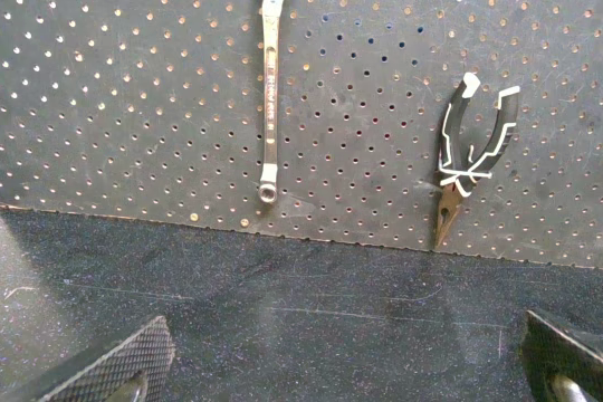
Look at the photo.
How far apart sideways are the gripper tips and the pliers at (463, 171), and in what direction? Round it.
right by 10 cm
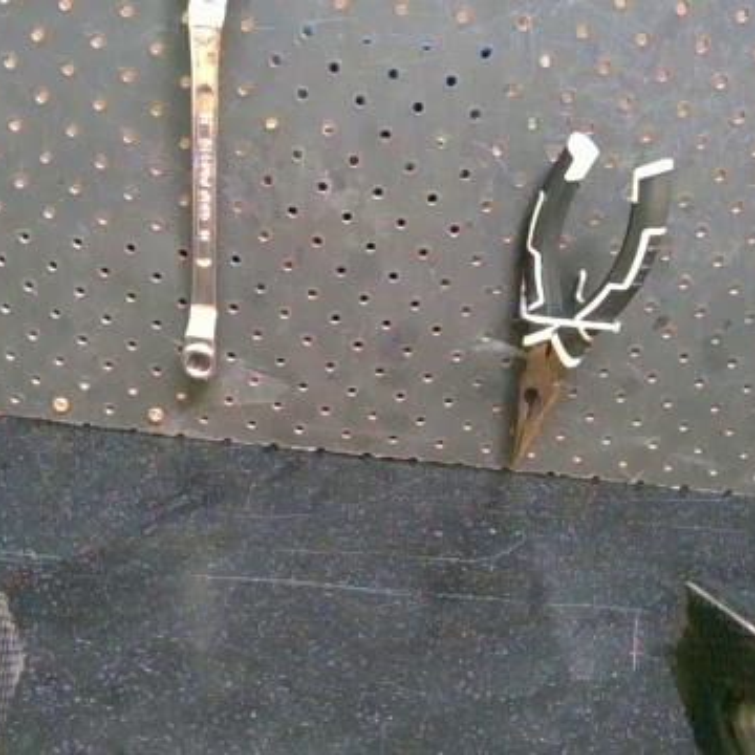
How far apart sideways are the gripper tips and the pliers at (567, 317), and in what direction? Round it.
right by 10 cm
